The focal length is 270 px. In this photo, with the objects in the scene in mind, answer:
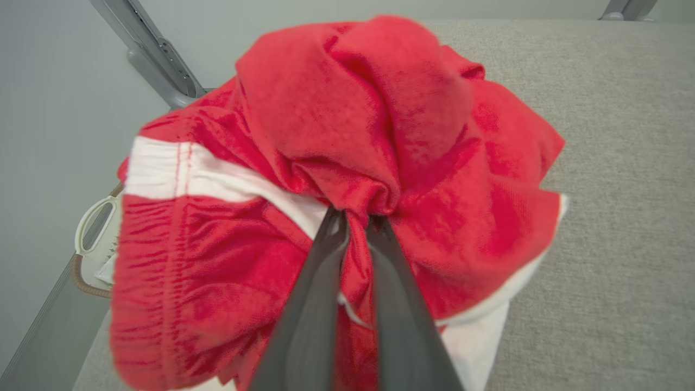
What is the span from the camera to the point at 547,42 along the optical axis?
216 millimetres

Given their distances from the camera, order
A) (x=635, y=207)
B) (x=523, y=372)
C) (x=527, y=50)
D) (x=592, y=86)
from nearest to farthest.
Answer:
1. (x=523, y=372)
2. (x=635, y=207)
3. (x=592, y=86)
4. (x=527, y=50)

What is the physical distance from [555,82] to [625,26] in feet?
0.39

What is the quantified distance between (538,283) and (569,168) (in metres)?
0.07

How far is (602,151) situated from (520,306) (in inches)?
4.31

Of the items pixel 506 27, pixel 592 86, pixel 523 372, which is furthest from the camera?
pixel 506 27

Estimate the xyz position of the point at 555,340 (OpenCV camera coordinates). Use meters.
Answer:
(0.092, 0.067, 0.113)

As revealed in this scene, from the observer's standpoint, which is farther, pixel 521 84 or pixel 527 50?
pixel 527 50

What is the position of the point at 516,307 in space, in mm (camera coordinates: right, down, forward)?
(79, 56, 122)

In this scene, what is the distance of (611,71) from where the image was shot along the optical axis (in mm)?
185

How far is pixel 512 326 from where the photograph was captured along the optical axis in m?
0.12

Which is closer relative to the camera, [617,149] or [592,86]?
[617,149]

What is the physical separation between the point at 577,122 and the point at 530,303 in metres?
0.12

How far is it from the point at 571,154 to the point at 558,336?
0.10 m

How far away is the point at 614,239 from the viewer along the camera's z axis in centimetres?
12.7

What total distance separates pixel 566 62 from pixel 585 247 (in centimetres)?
15.3

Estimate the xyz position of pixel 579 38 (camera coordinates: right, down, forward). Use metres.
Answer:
(0.196, -0.126, 0.214)

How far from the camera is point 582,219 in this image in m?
0.14

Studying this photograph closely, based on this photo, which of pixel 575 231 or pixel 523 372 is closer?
pixel 523 372

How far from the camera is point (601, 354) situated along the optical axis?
0.11 m

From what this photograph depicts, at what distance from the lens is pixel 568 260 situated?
127mm

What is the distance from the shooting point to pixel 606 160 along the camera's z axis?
0.15 metres

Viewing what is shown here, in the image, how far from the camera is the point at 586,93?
17.8cm
